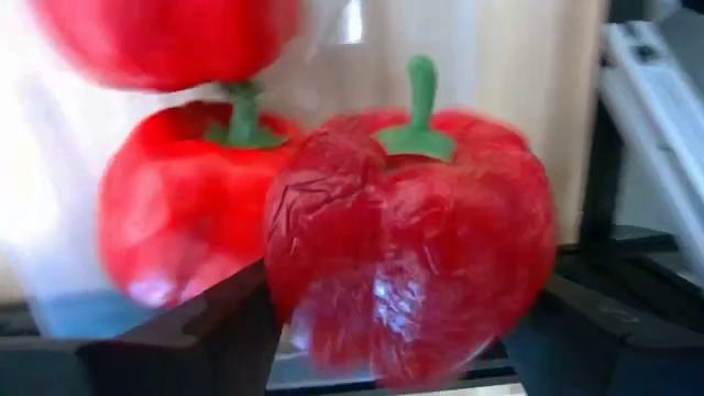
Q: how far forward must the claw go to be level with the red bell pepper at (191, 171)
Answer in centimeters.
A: 1.2 centimeters
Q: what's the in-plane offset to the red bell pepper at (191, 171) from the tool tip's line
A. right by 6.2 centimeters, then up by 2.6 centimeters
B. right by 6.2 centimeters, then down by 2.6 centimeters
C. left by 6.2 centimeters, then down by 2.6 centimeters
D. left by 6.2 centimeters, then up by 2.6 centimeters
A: D
